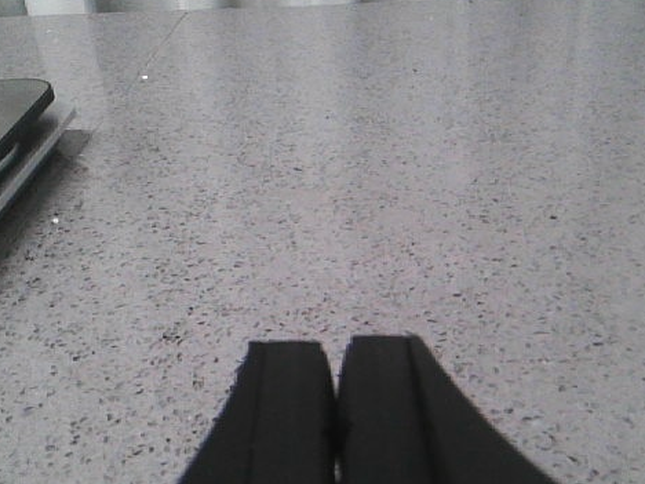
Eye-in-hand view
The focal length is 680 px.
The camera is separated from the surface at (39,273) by 11.1 in.
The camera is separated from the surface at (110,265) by 11.2 in.
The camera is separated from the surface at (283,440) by 3.3 in.
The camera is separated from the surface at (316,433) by 3.3 in.
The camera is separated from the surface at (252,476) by 3.1 in.
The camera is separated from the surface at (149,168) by 14.2 in.
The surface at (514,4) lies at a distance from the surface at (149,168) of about 16.3 in.
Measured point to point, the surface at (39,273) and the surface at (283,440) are 9.0 in apart.
